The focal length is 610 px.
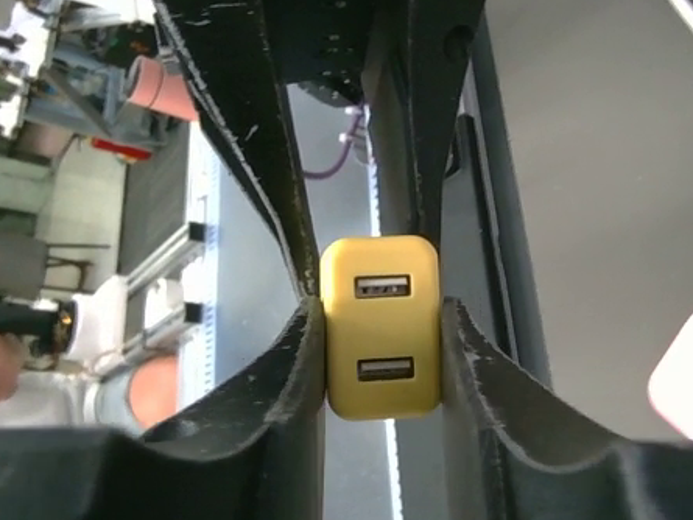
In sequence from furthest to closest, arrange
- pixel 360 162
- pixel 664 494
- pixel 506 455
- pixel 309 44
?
pixel 360 162
pixel 309 44
pixel 506 455
pixel 664 494

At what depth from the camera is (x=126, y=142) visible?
3990mm

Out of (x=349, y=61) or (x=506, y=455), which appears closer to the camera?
(x=506, y=455)

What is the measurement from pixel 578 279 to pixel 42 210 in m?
5.076

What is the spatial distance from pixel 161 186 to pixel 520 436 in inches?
161.86

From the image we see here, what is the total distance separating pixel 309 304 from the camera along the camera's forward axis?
13.8 cm

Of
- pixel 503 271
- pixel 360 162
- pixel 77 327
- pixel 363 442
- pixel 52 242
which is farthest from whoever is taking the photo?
pixel 52 242

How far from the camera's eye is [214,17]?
119mm

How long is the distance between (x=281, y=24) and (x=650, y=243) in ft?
0.914

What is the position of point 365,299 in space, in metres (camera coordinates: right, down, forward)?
(0.004, 0.009, 0.134)

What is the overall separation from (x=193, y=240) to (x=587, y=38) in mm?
638

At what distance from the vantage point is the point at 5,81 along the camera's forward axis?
3.166 m

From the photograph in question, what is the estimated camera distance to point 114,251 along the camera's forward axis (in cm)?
469.9

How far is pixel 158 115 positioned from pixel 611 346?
4.085 meters

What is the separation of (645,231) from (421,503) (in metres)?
0.262

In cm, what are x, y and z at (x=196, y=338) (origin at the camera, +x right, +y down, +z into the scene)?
(-20.1, 10.6, 85.9)

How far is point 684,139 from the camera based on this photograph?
33.5cm

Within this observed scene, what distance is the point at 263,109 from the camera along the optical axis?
137 mm

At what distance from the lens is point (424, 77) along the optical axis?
14.1 centimetres

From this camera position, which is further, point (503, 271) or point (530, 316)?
point (503, 271)

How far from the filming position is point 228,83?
131mm

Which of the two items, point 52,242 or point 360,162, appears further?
point 52,242

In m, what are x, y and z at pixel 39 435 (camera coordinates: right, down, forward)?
(-0.017, 0.010, 0.037)
